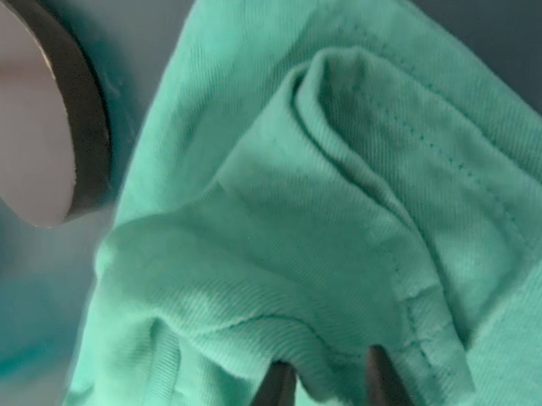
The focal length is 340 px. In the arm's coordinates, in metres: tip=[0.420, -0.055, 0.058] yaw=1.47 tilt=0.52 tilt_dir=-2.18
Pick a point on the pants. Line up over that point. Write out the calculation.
Pants: pixel (351, 196)
Where the gripper would land: (317, 373)
Gap right in the image: about -0.002 m
Gap up in the image: about 0.041 m
Image right, in the arm's axes = (cos(yaw), sin(yaw)) = (cos(1.47), sin(1.47)) = (0.101, 0.995)
Image up, in the arm's axes = (-sin(yaw), cos(yaw)) = (-0.995, 0.101)
Move = gap right * image right + gap up * image up = -0.002 * (0.101, 0.995) + 0.041 * (-0.995, 0.101) = (-0.041, 0.002) m
New position = tip + move = (0.420, -0.055) + (-0.041, 0.002) = (0.379, -0.053) m
Length of the move = sqrt((-0.041)^2 + 0.002^2) = 0.041 m
Lined up already (within 0.02 m)? 0.041 >= 0.02, so no
